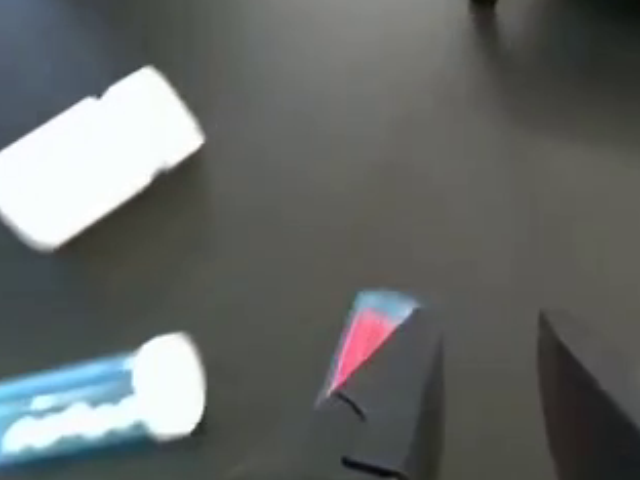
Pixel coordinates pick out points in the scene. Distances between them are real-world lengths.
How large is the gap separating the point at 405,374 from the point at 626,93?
18.9cm

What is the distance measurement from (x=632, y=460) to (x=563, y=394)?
2.2cm

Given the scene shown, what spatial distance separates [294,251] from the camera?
0.745ft

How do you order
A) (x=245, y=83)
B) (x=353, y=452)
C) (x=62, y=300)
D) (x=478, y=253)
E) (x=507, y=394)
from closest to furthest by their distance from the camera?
(x=353, y=452) → (x=507, y=394) → (x=478, y=253) → (x=62, y=300) → (x=245, y=83)

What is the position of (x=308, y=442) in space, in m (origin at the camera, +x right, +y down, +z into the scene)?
(-0.001, 0.019, 0.066)

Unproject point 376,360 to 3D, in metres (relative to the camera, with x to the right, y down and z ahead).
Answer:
(0.007, 0.015, 0.084)

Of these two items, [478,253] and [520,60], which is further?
[520,60]

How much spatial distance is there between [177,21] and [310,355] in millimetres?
160

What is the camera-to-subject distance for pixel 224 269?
0.755ft

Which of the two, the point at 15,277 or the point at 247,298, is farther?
the point at 15,277

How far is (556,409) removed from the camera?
89 millimetres

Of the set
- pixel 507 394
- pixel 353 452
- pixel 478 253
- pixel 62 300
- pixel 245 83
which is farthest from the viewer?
pixel 245 83

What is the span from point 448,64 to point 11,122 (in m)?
0.17

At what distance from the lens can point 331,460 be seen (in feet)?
0.20

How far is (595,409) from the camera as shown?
7.4 centimetres

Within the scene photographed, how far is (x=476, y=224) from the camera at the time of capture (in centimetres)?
21.5

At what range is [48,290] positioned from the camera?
0.24m

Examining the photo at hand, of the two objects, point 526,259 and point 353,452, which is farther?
point 526,259

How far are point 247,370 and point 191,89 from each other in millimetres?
117

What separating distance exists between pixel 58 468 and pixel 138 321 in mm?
48

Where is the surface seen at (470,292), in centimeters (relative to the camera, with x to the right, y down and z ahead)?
(4.8, 1.6, 20.5)

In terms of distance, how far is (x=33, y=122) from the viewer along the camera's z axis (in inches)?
11.04

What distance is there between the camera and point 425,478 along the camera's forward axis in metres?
0.08
